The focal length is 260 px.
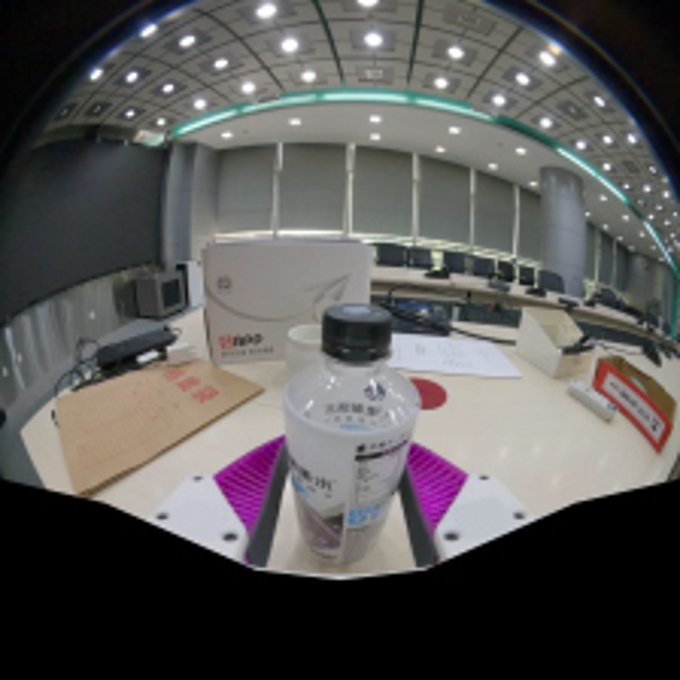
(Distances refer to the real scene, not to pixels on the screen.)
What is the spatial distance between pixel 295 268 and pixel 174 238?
176.66 inches

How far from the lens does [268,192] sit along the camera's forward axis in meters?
4.469

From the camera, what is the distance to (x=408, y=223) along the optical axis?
4.929 m

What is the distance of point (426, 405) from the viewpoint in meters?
0.371

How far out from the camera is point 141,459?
0.211 metres

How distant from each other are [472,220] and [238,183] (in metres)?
5.006

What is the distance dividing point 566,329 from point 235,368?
0.860 meters

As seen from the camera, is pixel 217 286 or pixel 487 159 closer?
pixel 217 286

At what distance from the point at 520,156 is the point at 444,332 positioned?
4869 millimetres

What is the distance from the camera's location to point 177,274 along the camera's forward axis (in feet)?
10.729

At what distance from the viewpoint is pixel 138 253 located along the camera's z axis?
302.1 cm

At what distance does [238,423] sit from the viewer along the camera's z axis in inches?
12.35

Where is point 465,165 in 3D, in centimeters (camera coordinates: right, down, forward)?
(271.3, -377.8, 436.7)

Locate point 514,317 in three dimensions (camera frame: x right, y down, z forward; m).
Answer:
(1.359, -0.167, 1.760)

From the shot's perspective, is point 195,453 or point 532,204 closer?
point 195,453

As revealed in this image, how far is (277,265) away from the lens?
1.421 ft

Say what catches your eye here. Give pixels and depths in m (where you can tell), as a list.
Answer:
- white cardboard box [280,299]: 0.458 m
- pale table [517,432]: 0.298 m
- clear plastic water bottle [347,426]
- flat brown cardboard sheet [138,414]: 0.284 m
- red-and-white sign [629,396]

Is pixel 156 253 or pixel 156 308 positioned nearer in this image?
pixel 156 308
